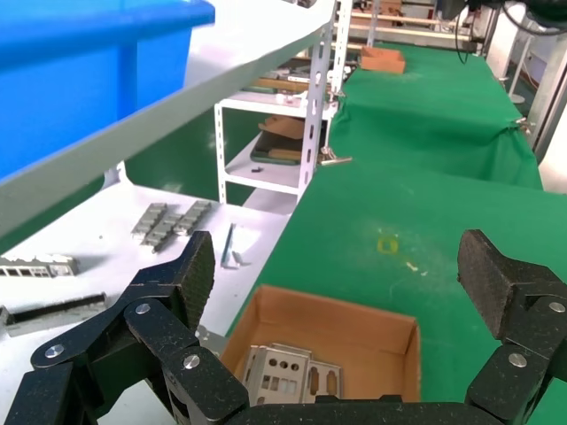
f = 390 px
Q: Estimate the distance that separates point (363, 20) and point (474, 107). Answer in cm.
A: 182.7
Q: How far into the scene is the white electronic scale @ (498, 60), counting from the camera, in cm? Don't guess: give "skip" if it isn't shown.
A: skip
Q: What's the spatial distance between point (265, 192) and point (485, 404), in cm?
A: 210.6
